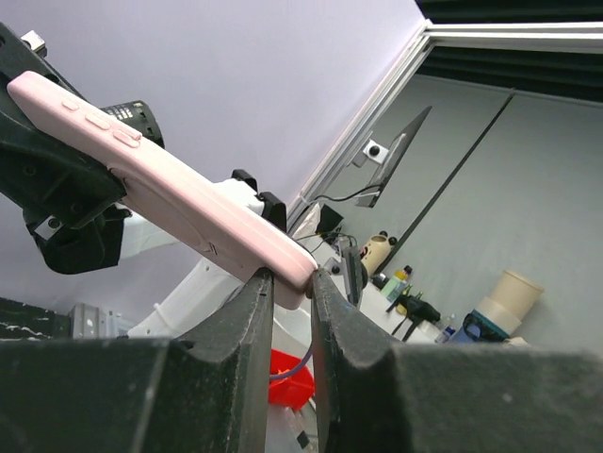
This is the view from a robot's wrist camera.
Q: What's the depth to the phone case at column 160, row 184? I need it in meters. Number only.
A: 0.13
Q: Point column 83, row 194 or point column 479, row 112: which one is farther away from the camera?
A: point column 479, row 112
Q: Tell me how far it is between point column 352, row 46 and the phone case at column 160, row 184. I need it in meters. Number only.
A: 0.76
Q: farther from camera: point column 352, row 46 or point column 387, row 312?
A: point column 387, row 312
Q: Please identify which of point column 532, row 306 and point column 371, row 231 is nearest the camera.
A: point column 532, row 306
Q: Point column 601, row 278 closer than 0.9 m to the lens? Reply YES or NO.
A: NO
